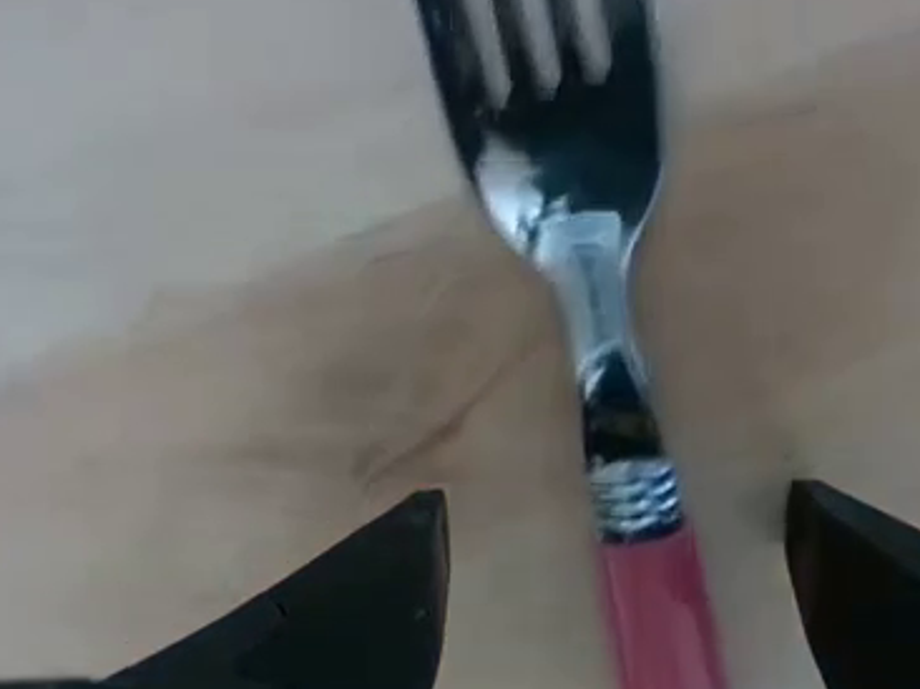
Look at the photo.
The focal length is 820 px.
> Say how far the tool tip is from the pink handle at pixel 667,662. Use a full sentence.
Measured from the fingertips, the pink handle at pixel 667,662 is 0.020 meters away.
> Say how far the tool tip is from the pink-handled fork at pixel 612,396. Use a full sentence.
Measured from the fingertips, the pink-handled fork at pixel 612,396 is 0.018 meters away.
